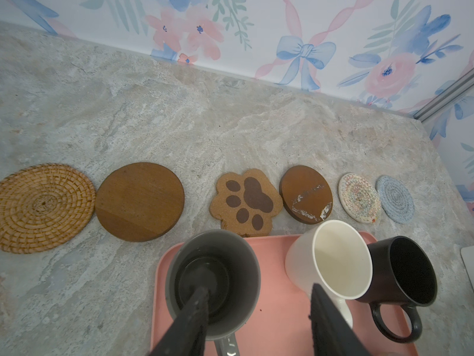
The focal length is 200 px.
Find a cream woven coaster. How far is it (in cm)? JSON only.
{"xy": [360, 197], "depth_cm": 40.4}
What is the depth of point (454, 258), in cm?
42.2
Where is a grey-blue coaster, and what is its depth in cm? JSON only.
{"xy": [395, 198], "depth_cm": 43.3}
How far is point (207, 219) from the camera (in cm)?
30.0
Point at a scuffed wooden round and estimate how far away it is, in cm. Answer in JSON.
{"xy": [306, 197], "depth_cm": 35.8}
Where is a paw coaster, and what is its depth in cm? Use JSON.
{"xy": [247, 200], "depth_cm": 32.6}
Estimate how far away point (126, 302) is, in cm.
23.1
